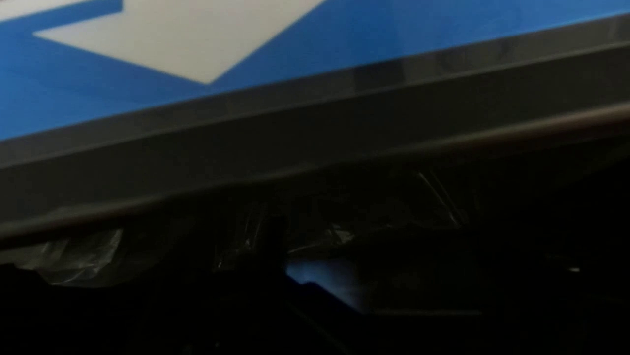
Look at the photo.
Query: Which one is closer to the lens, the surface at (93, 268) or the surface at (67, 148), in this image? Answer in a sentence.
Result: The surface at (67, 148) is closest.
Query: What's the camera's distance to the surface at (608, 17)? Tell me briefly.
Result: Somewhere near 8.5 cm.
Query: Can you tell if the surface at (15, 33) is more than 7 cm away from the camera? Return a boolean.
Result: true
